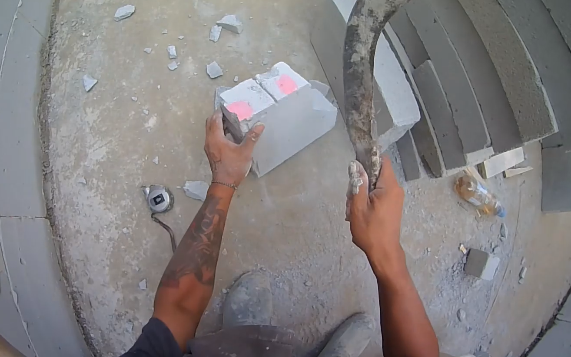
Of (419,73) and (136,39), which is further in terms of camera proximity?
(136,39)

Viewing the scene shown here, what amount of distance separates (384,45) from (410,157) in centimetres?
29.9

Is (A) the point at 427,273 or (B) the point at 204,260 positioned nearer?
(B) the point at 204,260

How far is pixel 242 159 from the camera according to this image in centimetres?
41.6

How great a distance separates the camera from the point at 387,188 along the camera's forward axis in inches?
11.29

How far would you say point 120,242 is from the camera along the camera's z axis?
20.89 inches

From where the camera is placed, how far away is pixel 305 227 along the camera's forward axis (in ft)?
1.945

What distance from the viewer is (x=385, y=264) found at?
286 mm

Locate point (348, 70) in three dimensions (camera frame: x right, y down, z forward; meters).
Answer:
(0.077, -0.125, 0.290)

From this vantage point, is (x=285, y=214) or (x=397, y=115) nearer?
(x=397, y=115)

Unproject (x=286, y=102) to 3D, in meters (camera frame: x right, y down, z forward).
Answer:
(0.003, -0.121, 0.414)

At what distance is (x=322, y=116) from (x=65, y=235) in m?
0.698

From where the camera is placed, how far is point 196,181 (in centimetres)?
56.2

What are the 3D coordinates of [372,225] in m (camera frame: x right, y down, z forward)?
(0.098, 0.052, 0.285)

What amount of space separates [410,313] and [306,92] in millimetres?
369

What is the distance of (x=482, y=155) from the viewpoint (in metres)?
0.431

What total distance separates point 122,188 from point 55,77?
446mm

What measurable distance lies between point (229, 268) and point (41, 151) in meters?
0.599

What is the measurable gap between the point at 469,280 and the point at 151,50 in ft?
3.673

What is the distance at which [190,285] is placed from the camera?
33.8 cm

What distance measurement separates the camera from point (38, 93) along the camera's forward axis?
488mm
